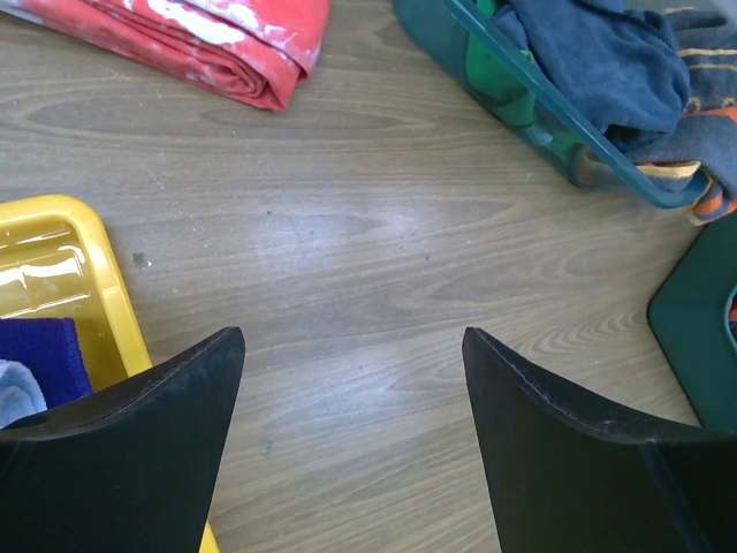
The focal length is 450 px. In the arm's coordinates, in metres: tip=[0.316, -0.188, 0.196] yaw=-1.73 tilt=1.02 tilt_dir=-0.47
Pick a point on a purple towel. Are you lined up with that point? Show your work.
Purple towel: pixel (44, 345)
Where the gripper would land, going straight down: (245, 325)
Gap right in the picture ~ -0.104 m
Gap up in the picture ~ -0.007 m
Picture right, in the arm's axes = (cos(yaw), sin(yaw)) = (cos(-1.73), sin(-1.73)) = (-0.159, -0.987)
Picture up, in the arm's axes = (-sin(yaw), cos(yaw)) = (0.987, -0.159)
Move = gap right * picture right + gap up * picture up = -0.104 * (-0.159, -0.987) + (-0.007) * (0.987, -0.159) = (0.010, 0.104) m
Target = tip + move = (0.316, -0.188) + (0.010, 0.104) = (0.326, -0.084) m
Distance to move = sqrt(0.010**2 + 0.104**2) = 0.104 m
Lined up (within 0.02 m)? 0.104 >= 0.02, so no
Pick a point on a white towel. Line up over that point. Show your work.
White towel: pixel (21, 398)
Where the gripper would land, going straight down: (245, 325)
Gap right in the picture ~ -0.110 m
Gap up in the picture ~ -0.029 m
Picture right, in the arm's axes = (cos(yaw), sin(yaw)) = (cos(-1.73), sin(-1.73)) = (-0.159, -0.987)
Picture up, in the arm's axes = (-sin(yaw), cos(yaw)) = (0.987, -0.159)
Move = gap right * picture right + gap up * picture up = -0.110 * (-0.159, -0.987) + (-0.029) * (0.987, -0.159) = (-0.011, 0.113) m
Target = tip + move = (0.316, -0.188) + (-0.011, 0.113) = (0.305, -0.075) m
Distance to move = sqrt((-0.011)**2 + 0.113**2) = 0.114 m
Lined up to begin with (within 0.02 m)? 0.114 >= 0.02, so no
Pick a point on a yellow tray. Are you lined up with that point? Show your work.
Yellow tray: pixel (60, 271)
Where the gripper would land, going straight down: (245, 325)
Gap right in the picture ~ -0.107 m
Gap up in the picture ~ 0.033 m
Picture right, in the arm's axes = (cos(yaw), sin(yaw)) = (cos(-1.73), sin(-1.73)) = (-0.159, -0.987)
Picture up, in the arm's axes = (-sin(yaw), cos(yaw)) = (0.987, -0.159)
Move = gap right * picture right + gap up * picture up = -0.107 * (-0.159, -0.987) + 0.033 * (0.987, -0.159) = (0.050, 0.100) m
Target = tip + move = (0.316, -0.188) + (0.050, 0.100) = (0.366, -0.088) m
Distance to move = sqrt(0.050**2 + 0.100**2) = 0.112 m
Lined up (within 0.02 m)? 0.112 >= 0.02, so no
